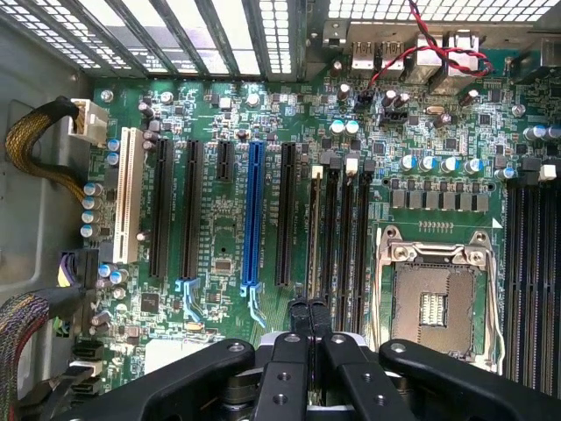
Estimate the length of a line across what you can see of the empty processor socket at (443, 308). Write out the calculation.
Real span: about 4.6 cm
Edge pixels: (396, 306), (470, 310)
Apparent span = sqrt((470 - 396)^2 + (310 - 306)^2) = 74 px
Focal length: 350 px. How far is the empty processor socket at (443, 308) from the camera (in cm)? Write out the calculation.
Distance = focal length * real span / apparent span = 350 * 4.6 / 74 = 21.8 cm
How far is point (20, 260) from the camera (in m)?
0.189
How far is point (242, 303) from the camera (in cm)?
22.2
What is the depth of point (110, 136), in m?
0.230
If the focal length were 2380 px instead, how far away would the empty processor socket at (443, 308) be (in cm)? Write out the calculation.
Distance = focal length * real span / apparent span = 2380 * 4.6 / 74 = 147.9 cm
